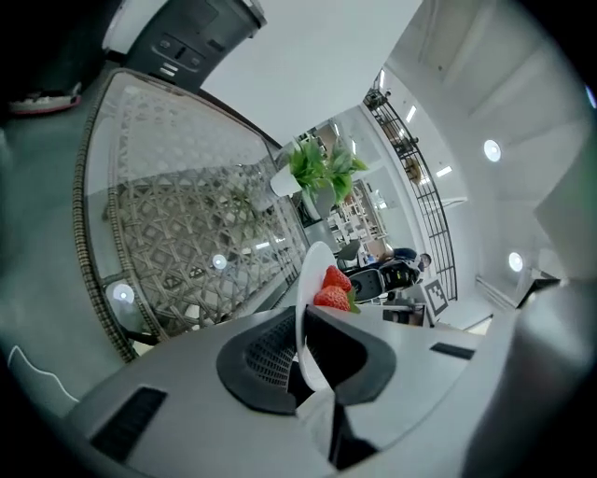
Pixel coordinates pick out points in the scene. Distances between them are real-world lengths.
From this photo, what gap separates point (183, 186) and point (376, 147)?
529.7 centimetres

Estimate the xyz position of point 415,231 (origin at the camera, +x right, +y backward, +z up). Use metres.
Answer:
(3.616, -3.696, 0.187)

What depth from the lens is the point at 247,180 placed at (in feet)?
1.283

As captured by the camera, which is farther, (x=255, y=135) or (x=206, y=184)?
(x=255, y=135)

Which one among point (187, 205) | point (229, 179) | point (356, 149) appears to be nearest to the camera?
point (187, 205)

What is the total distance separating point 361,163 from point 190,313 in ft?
1.867

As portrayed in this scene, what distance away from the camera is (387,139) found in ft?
11.842

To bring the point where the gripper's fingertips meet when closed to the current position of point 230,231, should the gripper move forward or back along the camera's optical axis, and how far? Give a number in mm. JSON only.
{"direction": "forward", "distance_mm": 173}

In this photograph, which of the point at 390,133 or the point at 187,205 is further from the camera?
the point at 390,133

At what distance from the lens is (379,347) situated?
5.1 centimetres

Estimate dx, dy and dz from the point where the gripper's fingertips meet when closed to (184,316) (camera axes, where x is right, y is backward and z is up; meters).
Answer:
(-0.167, -0.035, -0.055)

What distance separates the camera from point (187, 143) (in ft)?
0.734

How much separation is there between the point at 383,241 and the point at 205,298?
511.0cm

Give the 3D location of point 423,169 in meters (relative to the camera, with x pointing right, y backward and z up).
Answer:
(4.072, -3.474, 2.260)

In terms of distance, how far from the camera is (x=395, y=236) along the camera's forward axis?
4189 mm

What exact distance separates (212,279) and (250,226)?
0.558 feet

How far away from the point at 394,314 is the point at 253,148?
0.637m

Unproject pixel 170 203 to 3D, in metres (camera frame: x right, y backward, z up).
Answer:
(-0.210, -0.176, 0.055)

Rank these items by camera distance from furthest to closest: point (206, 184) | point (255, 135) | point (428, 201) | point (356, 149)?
1. point (356, 149)
2. point (428, 201)
3. point (255, 135)
4. point (206, 184)

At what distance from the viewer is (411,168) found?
369.8 centimetres

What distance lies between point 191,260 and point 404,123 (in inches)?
246.87

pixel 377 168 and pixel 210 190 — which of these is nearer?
pixel 210 190

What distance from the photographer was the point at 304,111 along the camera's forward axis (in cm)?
191.7

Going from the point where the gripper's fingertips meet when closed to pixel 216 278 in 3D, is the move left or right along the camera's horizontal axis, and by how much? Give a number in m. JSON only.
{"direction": "left", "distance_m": 0.152}

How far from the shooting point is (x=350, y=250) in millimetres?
2116

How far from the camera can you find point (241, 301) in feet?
0.799

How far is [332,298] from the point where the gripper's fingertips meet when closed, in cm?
2.2
